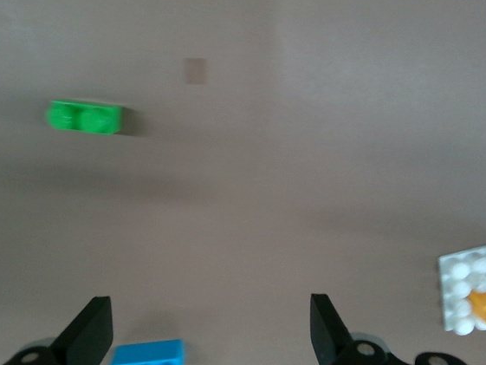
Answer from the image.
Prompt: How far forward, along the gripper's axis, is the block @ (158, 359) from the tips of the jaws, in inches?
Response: 11.0

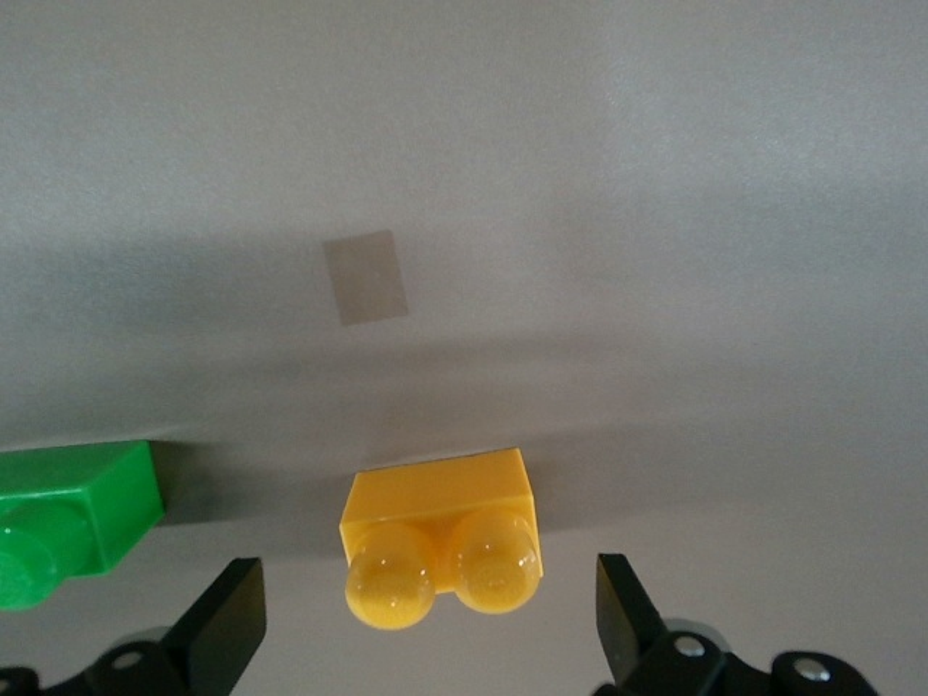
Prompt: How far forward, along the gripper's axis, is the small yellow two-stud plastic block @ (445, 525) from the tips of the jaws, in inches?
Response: 0.8

